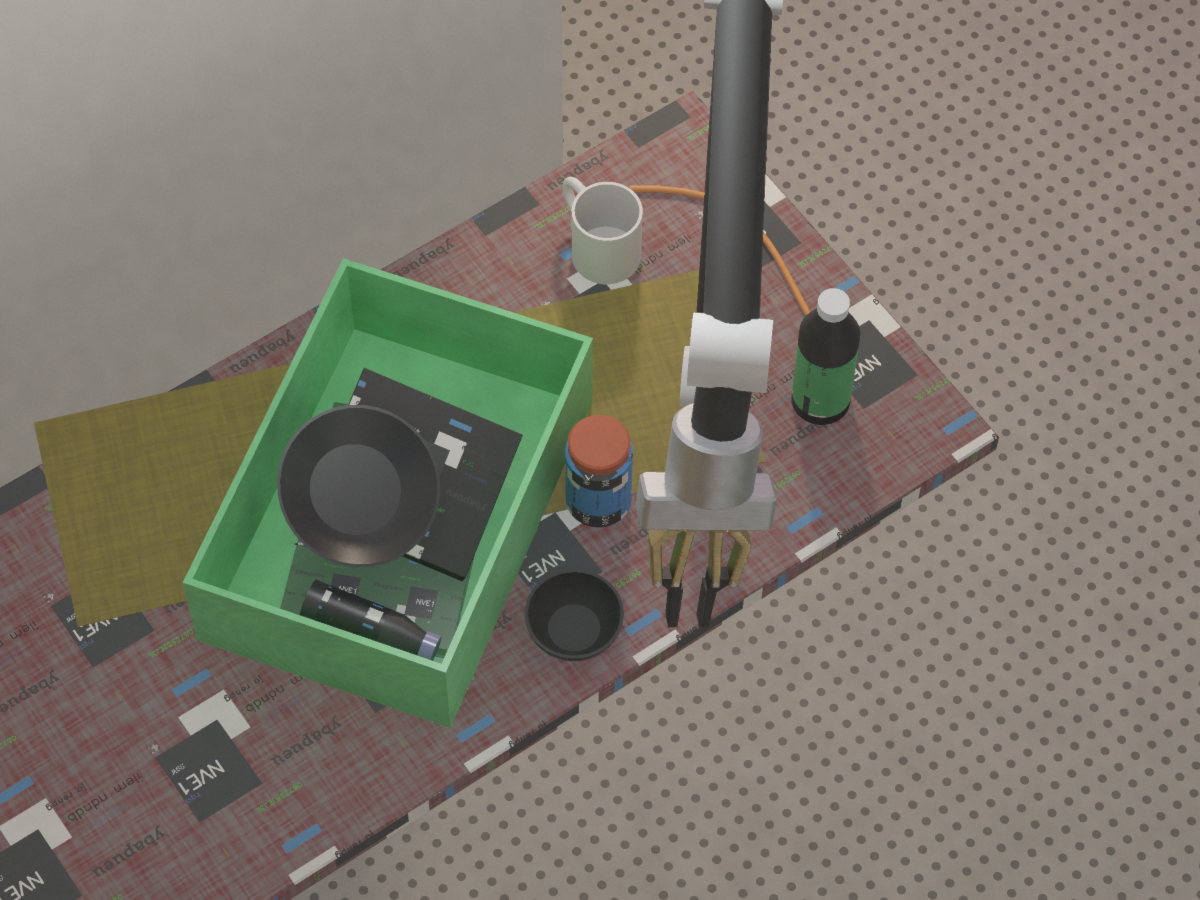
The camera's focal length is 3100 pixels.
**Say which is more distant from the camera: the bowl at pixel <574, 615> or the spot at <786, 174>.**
spot at <786, 174>

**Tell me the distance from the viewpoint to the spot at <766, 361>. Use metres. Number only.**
2.38

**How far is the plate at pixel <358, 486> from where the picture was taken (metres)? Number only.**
2.92

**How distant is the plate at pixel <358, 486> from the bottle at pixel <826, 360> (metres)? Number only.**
0.46

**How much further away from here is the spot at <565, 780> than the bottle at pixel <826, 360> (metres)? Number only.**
0.84

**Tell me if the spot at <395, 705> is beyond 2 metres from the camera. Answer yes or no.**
Yes

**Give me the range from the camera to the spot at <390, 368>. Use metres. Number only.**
3.10

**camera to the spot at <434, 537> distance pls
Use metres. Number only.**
2.93

